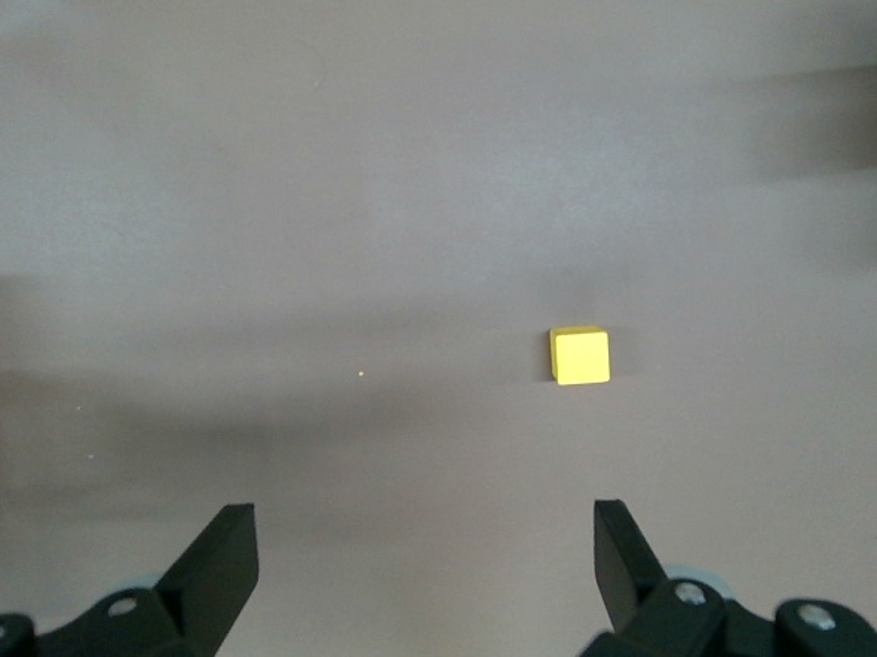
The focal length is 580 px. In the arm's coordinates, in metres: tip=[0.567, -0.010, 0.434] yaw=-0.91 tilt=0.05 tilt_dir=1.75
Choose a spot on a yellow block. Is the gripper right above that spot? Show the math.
Yellow block: pixel (580, 346)
Spot straight below the gripper: (469, 322)
Gap right in the image ≈ 0.108 m
Gap up in the image ≈ -0.018 m
Image right, in the arm's axes = (cos(yaw), sin(yaw)) = (cos(-0.91), sin(-0.91)) = (0.614, -0.790)
Image up, in the arm's axes = (-sin(yaw), cos(yaw)) = (0.790, 0.614)
Move = gap right × image right + gap up × image up = 0.108 × (0.614, -0.790) + (-0.018) × (0.790, 0.614) = (0.052, -0.096) m
New position = tip + move = (0.567, -0.010) + (0.052, -0.096) = (0.619, -0.106) m
Distance to move = √(0.052² + (-0.096)²) = 0.109 m
Lined up (within 0.02 m)? 0.109 ≥ 0.02, so no
